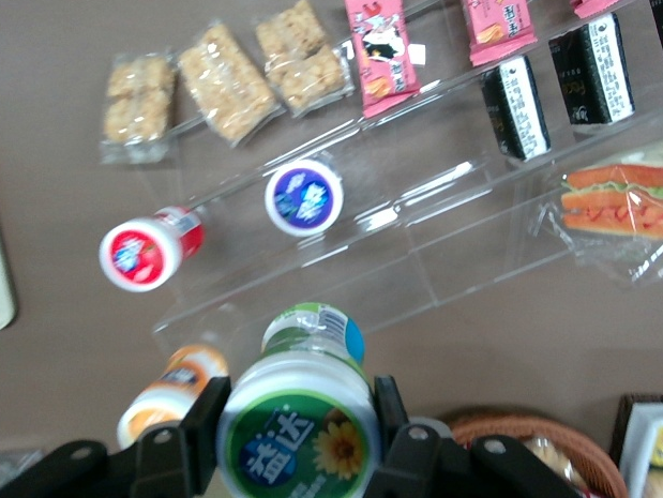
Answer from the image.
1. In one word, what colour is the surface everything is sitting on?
Brown
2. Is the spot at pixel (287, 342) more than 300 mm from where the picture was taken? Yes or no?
no
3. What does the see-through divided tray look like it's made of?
Clear plastic
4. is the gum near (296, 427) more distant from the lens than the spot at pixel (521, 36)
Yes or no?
no
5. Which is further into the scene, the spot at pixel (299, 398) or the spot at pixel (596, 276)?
the spot at pixel (596, 276)
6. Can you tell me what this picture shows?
A black gripper is around a white bottle with a green lid label, near a clear plastic tray and assorted packaged snacks and small bottles on a brownish-grey surface.
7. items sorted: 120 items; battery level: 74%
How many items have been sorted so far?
120 items
